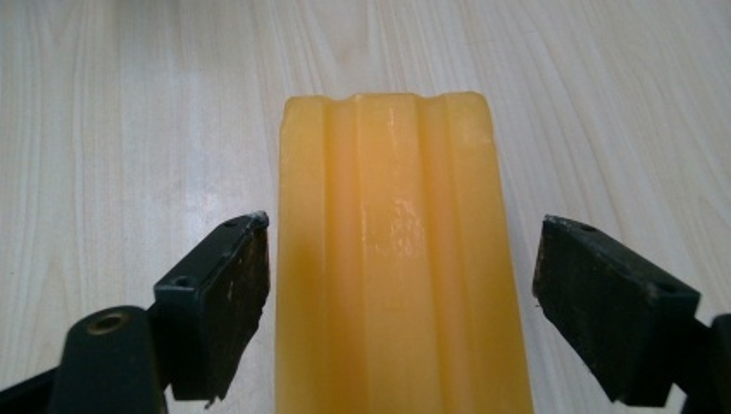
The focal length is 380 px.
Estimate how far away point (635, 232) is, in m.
0.204
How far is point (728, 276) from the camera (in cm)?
19.8
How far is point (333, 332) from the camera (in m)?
0.107
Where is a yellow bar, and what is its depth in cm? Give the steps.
Position in the image: (399, 335)
Opposite edges: (280, 256), (510, 252)
Size in the image = √((510 − 280)² + (256 − 252)²) = 230 px
True size ≈ 7.0 cm
Depth = focal length × true size ÷ size in the image = 380 × 7.0 ÷ 230 = 11.6 cm
